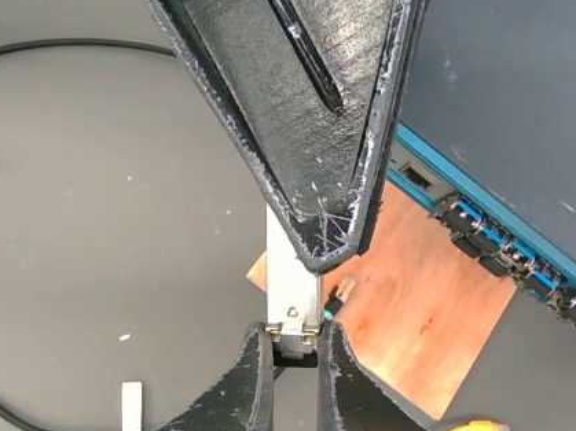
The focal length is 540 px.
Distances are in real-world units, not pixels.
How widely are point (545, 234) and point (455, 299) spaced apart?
1.031 feet

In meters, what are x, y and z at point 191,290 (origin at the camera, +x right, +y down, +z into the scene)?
(-0.085, 0.067, 0.477)

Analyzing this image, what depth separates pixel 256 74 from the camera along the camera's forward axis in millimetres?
122

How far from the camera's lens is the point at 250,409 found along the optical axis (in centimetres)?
8.6

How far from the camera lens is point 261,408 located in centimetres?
8.8

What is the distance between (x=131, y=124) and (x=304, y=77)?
0.421 metres

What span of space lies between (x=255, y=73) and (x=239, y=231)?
1.254 ft

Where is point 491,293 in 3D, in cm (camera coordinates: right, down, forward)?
(20.1, 7.7, 51.8)

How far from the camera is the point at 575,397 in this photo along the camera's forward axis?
512 mm

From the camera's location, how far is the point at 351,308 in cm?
48.8

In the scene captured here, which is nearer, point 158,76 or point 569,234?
point 569,234

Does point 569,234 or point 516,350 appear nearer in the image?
point 569,234

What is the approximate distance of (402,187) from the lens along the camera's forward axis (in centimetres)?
24.5

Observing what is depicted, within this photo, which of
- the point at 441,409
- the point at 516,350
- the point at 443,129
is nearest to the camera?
the point at 443,129

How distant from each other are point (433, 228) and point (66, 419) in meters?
0.370

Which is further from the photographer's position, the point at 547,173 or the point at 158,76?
the point at 158,76

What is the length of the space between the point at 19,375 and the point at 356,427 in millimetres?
434

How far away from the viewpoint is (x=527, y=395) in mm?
503

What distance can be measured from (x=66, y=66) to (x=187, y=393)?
31.7 centimetres

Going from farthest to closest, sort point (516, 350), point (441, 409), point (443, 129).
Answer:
point (516, 350) > point (441, 409) > point (443, 129)

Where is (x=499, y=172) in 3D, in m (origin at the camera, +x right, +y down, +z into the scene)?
(0.084, -0.017, 0.211)

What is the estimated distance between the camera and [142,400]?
1.456 feet

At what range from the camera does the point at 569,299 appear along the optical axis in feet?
0.715
